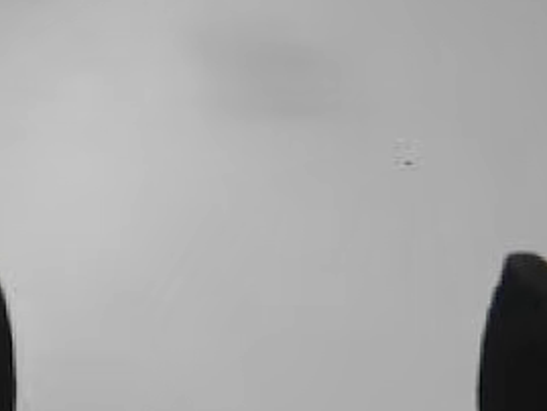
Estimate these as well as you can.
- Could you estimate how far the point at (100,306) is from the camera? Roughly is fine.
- 28 centimetres from the camera.
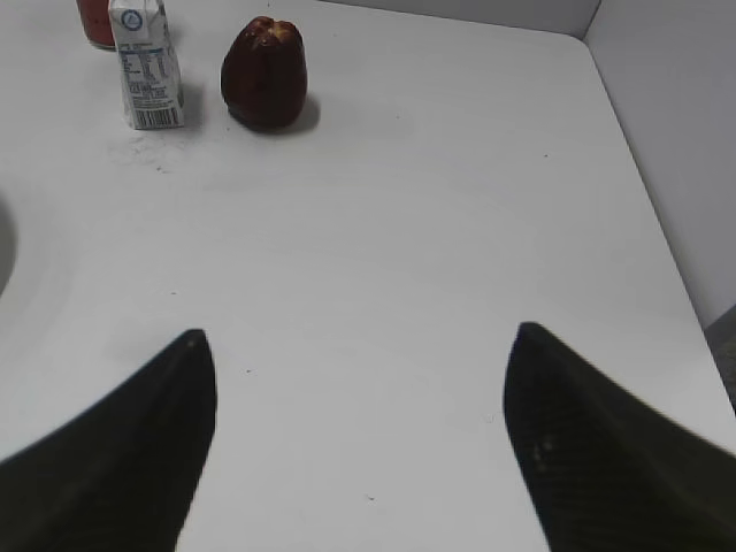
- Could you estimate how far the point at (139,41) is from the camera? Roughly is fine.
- 41 centimetres from the camera.
